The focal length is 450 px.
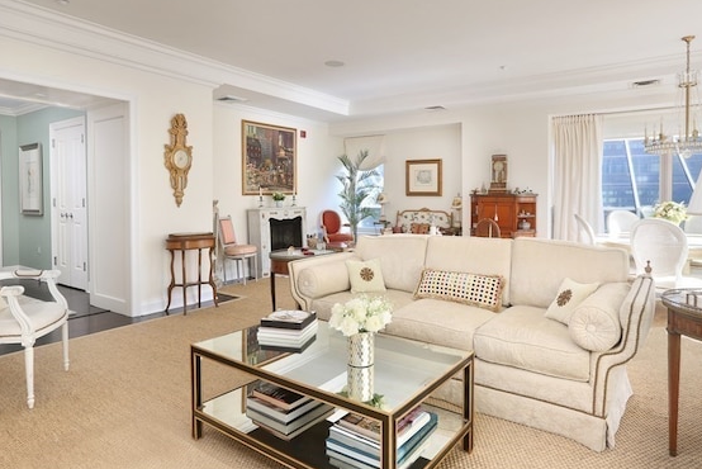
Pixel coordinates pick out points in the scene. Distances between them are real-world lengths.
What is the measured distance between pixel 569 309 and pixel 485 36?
116 inches

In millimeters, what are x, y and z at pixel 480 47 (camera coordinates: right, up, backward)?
(1375, 1977, -4697)

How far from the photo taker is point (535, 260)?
3.09 meters

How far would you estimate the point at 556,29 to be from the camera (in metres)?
4.19

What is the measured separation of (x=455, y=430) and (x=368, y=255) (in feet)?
6.42

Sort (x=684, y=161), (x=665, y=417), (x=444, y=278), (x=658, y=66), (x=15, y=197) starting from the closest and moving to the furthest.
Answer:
1. (x=665, y=417)
2. (x=444, y=278)
3. (x=658, y=66)
4. (x=684, y=161)
5. (x=15, y=197)

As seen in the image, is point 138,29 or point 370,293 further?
point 138,29

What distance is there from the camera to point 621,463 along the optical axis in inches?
81.7

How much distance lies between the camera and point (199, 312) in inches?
193

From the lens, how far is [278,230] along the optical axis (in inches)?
283

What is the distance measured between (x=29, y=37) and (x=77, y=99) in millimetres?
864

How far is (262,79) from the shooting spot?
5808 millimetres

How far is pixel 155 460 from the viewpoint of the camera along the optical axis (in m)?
2.18

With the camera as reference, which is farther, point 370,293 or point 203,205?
point 203,205

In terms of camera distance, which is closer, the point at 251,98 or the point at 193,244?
the point at 193,244

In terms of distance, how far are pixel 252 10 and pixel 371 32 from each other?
1134mm

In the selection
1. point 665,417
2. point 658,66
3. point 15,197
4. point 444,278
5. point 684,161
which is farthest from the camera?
point 15,197

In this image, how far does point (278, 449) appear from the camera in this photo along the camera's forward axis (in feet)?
6.57

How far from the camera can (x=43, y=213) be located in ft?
21.6

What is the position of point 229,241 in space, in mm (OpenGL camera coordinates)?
(-1681, -94, -6352)

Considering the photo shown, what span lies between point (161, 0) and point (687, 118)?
16.2ft

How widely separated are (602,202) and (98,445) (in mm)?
6465

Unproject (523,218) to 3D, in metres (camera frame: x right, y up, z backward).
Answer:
(2.49, 0.23, -6.44)
